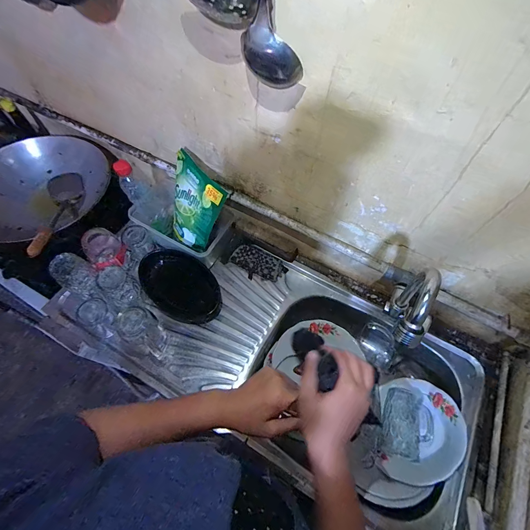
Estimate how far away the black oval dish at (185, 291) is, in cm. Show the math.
Opposite edges: (141, 286), (219, 286)
Actual size ≈ 19.4 cm
Size in pixels = 219 - 141 = 78 px
Focal length ≈ 300 px
Depth = focal length * actual size / size in pixels = 300 * 19.4 / 78 = 74.6 cm
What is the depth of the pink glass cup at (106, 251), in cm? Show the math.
Opposite edges: (82, 248), (126, 248)
Actual size ≈ 10.3 cm
Size in pixels = 126 - 82 = 44 px
Depth = focal length * actual size / size in pixels = 300 * 10.3 / 44 = 70.2 cm
